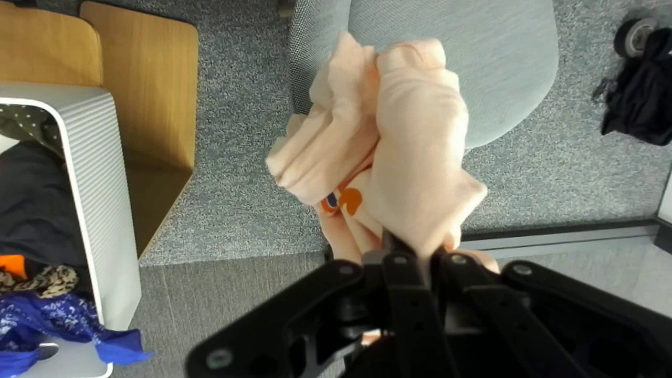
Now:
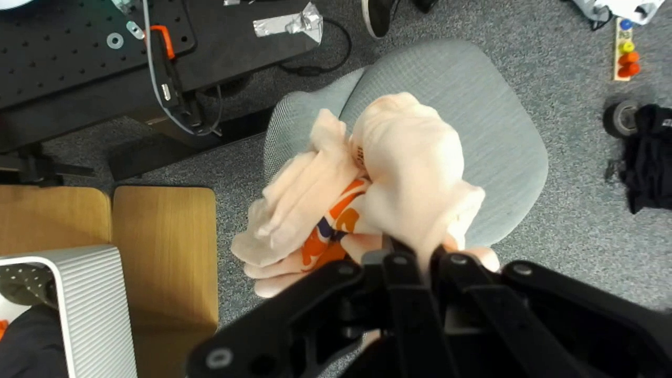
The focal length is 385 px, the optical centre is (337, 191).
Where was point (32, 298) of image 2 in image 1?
[23, 134]
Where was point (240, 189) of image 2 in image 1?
[227, 33]
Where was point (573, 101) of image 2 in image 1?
[596, 6]
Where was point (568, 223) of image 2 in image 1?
[543, 133]
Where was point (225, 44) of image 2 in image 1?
out of view
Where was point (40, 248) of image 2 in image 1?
[22, 78]
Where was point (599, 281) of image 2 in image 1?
[549, 188]
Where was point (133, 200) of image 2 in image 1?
[103, 21]
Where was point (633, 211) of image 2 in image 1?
[603, 132]
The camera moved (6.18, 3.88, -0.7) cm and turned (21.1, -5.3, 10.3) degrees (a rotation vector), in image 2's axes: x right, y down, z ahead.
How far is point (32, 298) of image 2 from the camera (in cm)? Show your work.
In image 1: (23, 134)
Lens distortion: small
With the camera's turn undone = (23, 134) rotated by (-21.1, 5.3, -10.3) degrees = (75, 329)
Disparity in x = 75 − 32 = 43 px
Pixels from centre = 75 − 337 = -262 px
Depth = (focal length × move right − pixels from centre × move ahead) ÷ disparity = (385 × 6.18 − (-262) × (-0.7)) ÷ 43 = (2379.3 − 183.4) ÷ 43 = 2195.9 ÷ 43 = 51.1 cm
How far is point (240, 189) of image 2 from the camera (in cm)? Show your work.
In image 1: (227, 33)
Lens distortion: small
With the camera's turn undone = (227, 33) rotated by (-21.1, 5.3, -10.3) degrees = (259, 201)
Disparity in x = 259 − 240 = 19 px
Pixels from centre = 259 − 337 = -78 px
Depth = (focal length × move right − pixels from centre × move ahead) ÷ disparity = (385 × 6.18 − (-78) × (-0.7)) ÷ 19 = (2379.3 − 54.6) ÷ 19 = 2324.7 ÷ 19 = 122.4 cm
